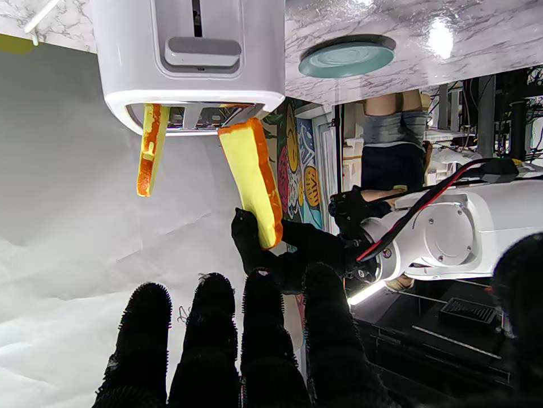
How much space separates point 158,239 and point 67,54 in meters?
0.486

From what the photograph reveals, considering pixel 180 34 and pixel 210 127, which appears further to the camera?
pixel 210 127

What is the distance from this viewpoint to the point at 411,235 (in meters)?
0.364

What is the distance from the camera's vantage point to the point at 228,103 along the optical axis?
0.791ft

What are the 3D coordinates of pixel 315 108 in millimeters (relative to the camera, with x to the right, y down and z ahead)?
(202, -433, 1413)

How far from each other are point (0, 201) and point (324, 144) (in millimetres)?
1249

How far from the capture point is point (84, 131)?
2.297 feet

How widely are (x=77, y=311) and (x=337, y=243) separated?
59.5cm

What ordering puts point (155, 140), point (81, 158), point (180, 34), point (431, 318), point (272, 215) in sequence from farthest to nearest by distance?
point (431, 318) → point (81, 158) → point (272, 215) → point (155, 140) → point (180, 34)

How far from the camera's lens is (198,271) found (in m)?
0.879

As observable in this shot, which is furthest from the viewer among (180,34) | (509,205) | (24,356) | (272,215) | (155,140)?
(24,356)

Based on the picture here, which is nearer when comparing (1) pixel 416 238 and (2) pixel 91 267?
(1) pixel 416 238

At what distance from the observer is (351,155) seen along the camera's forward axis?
304.6 centimetres

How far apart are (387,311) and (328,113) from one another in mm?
3822

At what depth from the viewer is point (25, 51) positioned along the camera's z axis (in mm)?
660

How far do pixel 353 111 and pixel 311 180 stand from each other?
1601 millimetres

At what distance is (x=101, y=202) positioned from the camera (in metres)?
0.698

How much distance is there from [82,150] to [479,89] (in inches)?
113.71

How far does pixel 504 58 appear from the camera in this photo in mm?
696

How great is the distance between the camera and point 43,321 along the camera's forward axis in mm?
601

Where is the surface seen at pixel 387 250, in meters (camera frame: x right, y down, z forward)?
(0.134, 0.053, 0.359)

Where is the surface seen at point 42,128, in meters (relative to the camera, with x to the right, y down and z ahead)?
(-0.490, -0.161, 0.649)

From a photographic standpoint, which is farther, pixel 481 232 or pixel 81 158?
pixel 81 158
